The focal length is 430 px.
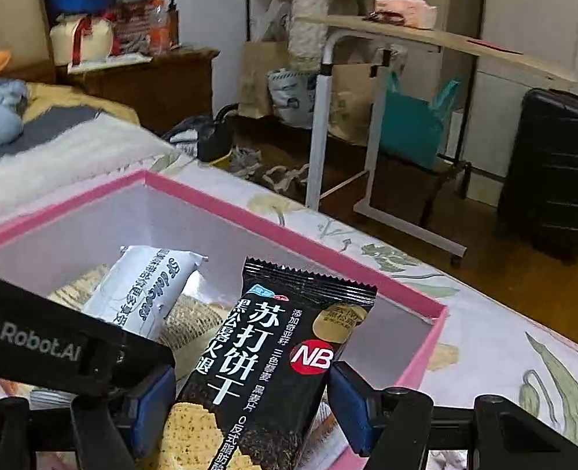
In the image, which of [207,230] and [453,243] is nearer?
[207,230]

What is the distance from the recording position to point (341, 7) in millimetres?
1329

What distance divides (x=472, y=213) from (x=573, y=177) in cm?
43.8

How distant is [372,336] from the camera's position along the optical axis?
0.942 feet

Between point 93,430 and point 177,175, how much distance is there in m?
0.60

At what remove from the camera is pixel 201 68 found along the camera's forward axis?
1261mm

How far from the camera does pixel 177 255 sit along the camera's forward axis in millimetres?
195

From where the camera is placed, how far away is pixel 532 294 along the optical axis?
116.7cm

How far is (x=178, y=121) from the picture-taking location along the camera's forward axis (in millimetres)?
1266

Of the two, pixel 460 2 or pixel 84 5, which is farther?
pixel 460 2

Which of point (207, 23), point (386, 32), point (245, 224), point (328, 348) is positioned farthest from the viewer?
point (207, 23)

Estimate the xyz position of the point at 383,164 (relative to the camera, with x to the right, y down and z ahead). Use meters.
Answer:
(0.338, -0.254, 1.515)

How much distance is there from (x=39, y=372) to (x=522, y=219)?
1552 millimetres

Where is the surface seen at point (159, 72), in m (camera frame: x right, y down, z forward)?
(-0.361, -0.479, 1.153)

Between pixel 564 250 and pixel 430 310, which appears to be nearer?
pixel 430 310

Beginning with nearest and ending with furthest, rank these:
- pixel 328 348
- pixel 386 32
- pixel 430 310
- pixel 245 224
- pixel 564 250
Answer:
1. pixel 328 348
2. pixel 430 310
3. pixel 245 224
4. pixel 386 32
5. pixel 564 250

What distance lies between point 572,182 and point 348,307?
138.5 cm

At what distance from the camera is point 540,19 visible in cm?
118.6

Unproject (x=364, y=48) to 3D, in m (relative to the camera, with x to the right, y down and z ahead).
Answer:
(0.271, -0.653, 1.405)

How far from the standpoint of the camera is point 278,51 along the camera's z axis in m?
1.61

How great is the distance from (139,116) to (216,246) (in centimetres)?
95.5

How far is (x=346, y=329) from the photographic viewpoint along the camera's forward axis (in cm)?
15.6

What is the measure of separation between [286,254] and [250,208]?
0.25 meters
